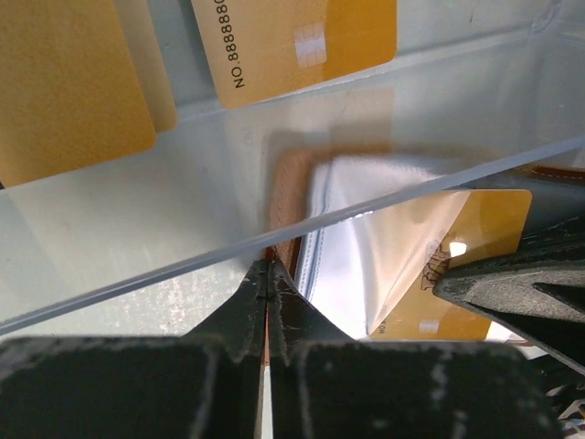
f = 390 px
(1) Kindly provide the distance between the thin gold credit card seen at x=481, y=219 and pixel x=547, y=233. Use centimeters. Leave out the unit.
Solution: 3
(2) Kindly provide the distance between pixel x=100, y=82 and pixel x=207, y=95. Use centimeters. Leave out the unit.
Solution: 3
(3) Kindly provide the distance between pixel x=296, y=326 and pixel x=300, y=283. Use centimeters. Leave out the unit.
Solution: 7
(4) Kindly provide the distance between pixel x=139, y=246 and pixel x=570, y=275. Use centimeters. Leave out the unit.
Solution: 15
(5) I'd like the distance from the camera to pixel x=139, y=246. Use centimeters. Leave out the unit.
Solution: 13
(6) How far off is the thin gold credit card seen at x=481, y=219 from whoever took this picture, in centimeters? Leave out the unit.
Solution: 15
